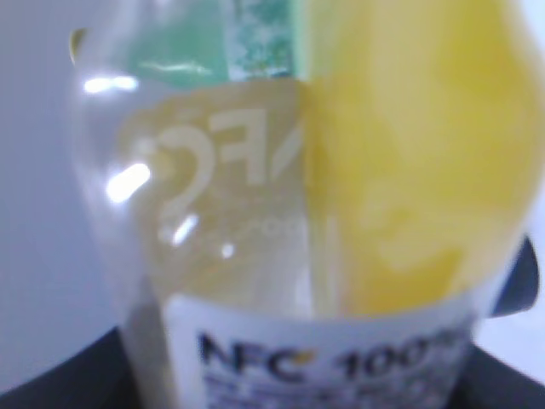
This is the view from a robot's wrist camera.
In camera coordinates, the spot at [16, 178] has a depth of 0.254 m.
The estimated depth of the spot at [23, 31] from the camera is 0.262 m.
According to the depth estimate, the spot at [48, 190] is 0.254 m from the camera.
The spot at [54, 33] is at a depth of 0.262 m.
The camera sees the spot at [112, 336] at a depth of 0.083 m.
